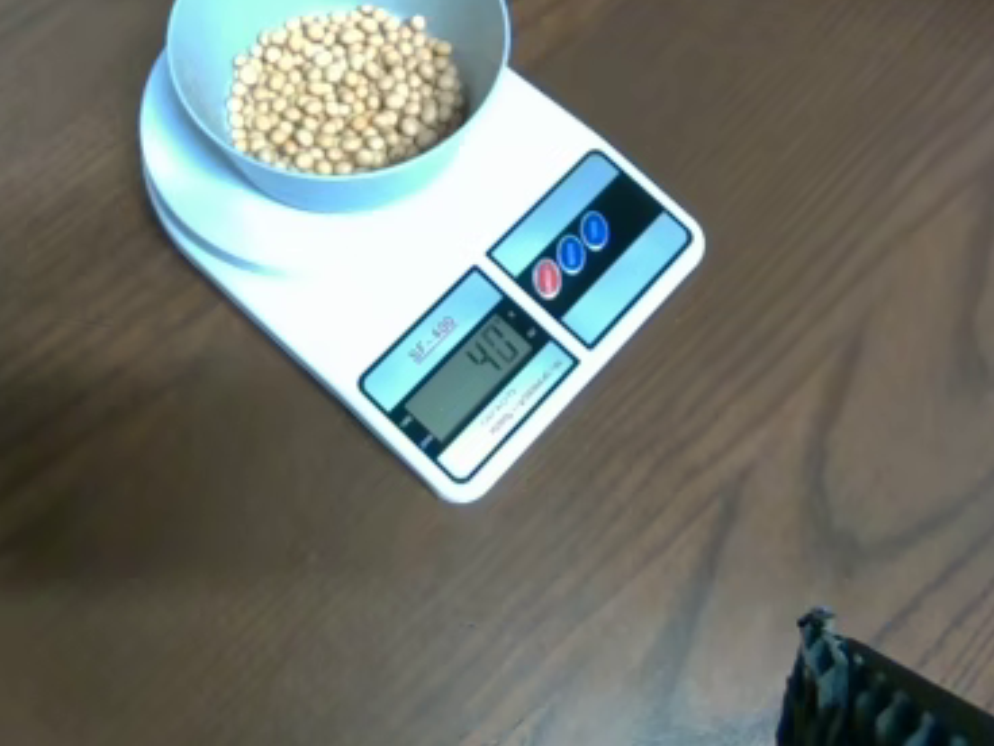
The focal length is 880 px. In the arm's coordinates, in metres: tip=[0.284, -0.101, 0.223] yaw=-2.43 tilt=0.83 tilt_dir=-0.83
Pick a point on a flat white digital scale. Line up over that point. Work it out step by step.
Flat white digital scale: at (592, 239)
Going straight down, the gripper lands at: (398, 705)
Error right in the image ≈ 0.078 m
Error up in the image ≈ 0.175 m
Image right, in the arm's axes = (cos(yaw), sin(yaw)) = (cos(-2.43), sin(-2.43)) = (-0.757, -0.653)
Image up, in the arm's axes = (-sin(yaw), cos(yaw)) = (0.653, -0.757)
Move = error right × image right + error up × image up = 0.078 × (-0.757, -0.653) + 0.175 × (0.653, -0.757) = (0.055, -0.183) m
New position = tip + move = (0.284, -0.101) + (0.055, -0.183) = (0.339, -0.284) m
Distance to move = √(0.055² + (-0.183)²) = 0.191 m
Lined up before moving (within 0.02 m)? 0.191 ≥ 0.02, so no
